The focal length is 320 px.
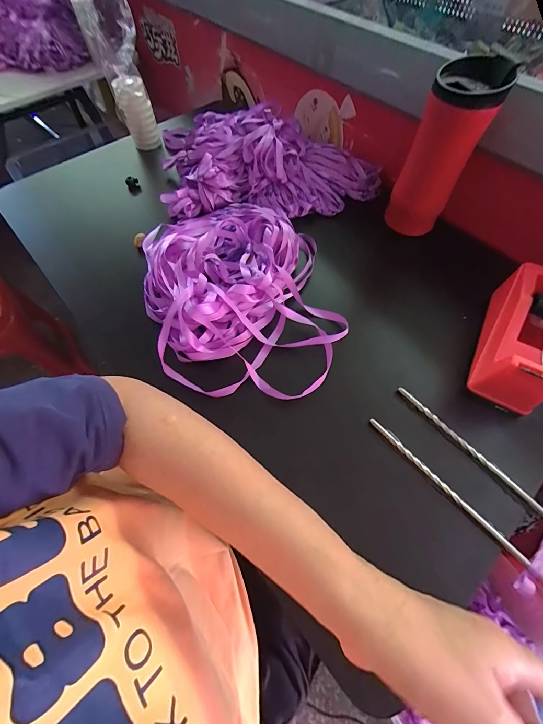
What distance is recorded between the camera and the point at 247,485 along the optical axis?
233 millimetres

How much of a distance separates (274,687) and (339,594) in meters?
0.300

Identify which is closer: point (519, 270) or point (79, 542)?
point (79, 542)

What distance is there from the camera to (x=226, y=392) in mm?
354

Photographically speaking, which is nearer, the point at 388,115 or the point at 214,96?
the point at 388,115

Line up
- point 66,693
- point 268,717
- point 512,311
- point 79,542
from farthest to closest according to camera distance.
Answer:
1. point 268,717
2. point 512,311
3. point 79,542
4. point 66,693

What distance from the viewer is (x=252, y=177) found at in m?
0.479

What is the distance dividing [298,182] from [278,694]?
648mm

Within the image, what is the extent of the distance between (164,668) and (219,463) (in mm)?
125

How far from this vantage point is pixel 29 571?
0.191 m

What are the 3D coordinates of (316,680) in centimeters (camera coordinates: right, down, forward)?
(10.7, 76.1, 87.6)

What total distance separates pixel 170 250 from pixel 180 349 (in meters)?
0.137

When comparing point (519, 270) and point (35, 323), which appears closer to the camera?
point (519, 270)

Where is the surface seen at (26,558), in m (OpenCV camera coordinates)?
(-0.139, 0.108, 0.192)

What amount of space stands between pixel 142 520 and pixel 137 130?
24.67 inches

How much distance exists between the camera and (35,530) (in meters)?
0.199

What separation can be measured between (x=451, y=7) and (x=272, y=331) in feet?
3.943

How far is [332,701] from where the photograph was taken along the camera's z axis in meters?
0.849

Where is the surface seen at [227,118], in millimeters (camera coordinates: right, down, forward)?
(-73, -406, 497)

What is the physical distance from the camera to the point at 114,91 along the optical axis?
482 millimetres

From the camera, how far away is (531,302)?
33.9 centimetres

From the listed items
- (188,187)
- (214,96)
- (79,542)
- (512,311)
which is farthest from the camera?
(214,96)

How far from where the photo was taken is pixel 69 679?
7.14 inches
